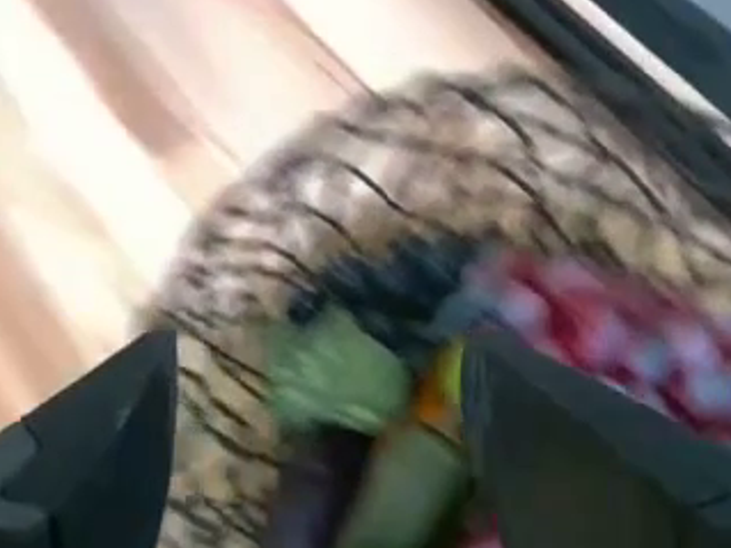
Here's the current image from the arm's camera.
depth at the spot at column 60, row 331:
0.39 m.
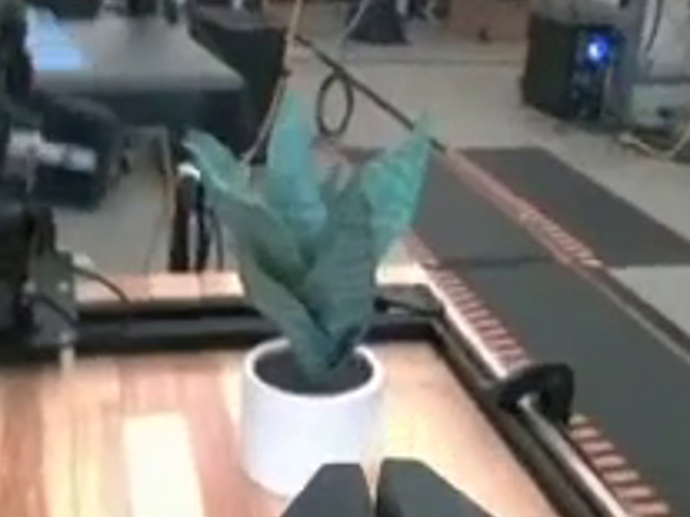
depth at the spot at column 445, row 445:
0.78 m.
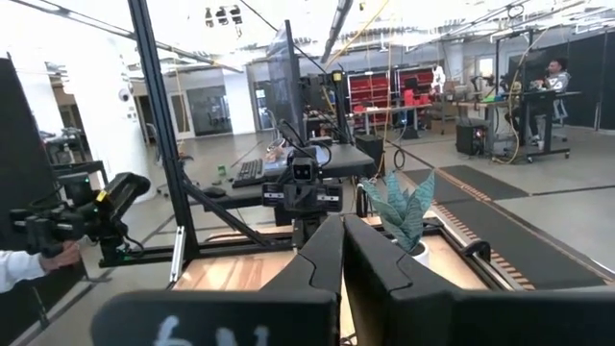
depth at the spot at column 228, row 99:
5.00 m.
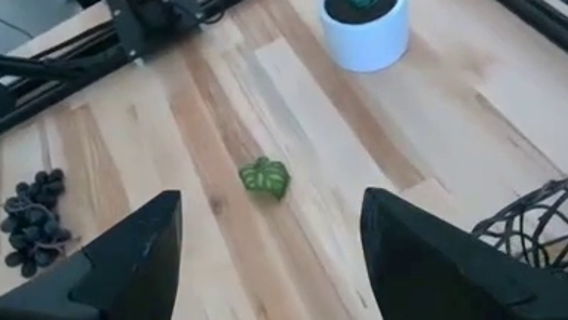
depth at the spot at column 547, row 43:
0.53 m.
